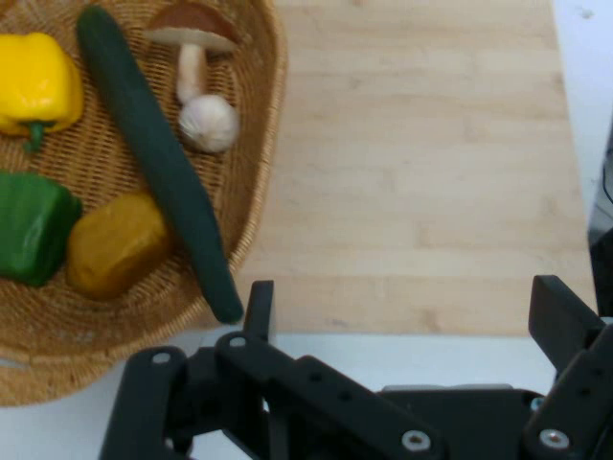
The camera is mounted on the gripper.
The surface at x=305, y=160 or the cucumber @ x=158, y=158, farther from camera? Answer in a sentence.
I think the surface at x=305, y=160.
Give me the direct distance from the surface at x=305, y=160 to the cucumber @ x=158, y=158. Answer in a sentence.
They're about 13.3 cm apart.
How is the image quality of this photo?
The photo is fairly soft and slightly blurry, but the objects are still easy to make out.
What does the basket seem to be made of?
Woven wicker or rattan
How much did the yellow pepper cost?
Can't tell from the photo
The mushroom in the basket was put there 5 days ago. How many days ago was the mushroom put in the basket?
5 days ago
